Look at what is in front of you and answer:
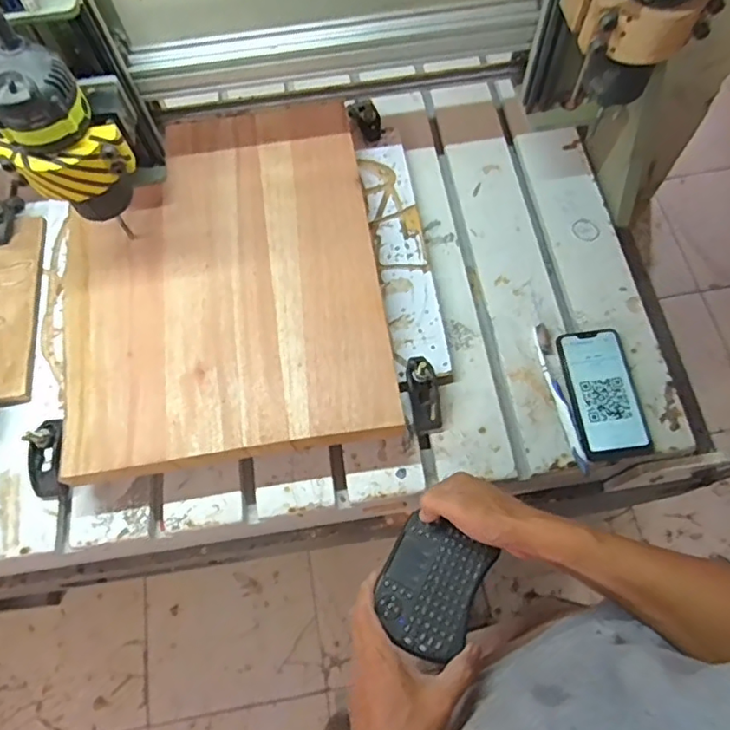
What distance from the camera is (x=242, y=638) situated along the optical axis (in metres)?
1.31

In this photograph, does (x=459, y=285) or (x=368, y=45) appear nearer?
(x=368, y=45)

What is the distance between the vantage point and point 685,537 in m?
1.32

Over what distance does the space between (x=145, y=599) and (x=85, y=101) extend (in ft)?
3.80

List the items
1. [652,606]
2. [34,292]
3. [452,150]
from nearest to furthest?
[652,606]
[34,292]
[452,150]

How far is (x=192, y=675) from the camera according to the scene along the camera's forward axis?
1.29 metres

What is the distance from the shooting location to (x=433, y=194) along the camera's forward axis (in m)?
0.79

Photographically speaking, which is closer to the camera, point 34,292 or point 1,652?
point 34,292

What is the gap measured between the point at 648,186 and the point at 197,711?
1803 millimetres

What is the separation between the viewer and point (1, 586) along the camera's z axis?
76.2cm

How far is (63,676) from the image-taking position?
4.196 feet

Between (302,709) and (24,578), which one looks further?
(302,709)

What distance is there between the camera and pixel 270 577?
1.34m

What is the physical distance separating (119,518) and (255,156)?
0.48 m

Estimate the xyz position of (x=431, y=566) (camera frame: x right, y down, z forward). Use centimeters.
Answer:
(6.5, 19.6, 54.7)

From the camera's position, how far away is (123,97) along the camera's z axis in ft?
1.85

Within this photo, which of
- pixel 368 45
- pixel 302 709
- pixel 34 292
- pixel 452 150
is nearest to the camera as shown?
pixel 368 45

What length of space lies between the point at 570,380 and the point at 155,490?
0.50 m

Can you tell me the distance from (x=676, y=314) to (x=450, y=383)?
112.7cm

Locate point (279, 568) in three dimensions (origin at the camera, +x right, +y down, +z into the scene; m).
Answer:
(-0.202, 0.482, 1.340)

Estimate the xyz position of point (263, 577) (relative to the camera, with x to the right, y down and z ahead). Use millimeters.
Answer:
(-239, 505, 1342)

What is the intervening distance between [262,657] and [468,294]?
40.21 inches

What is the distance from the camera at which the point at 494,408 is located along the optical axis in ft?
2.18
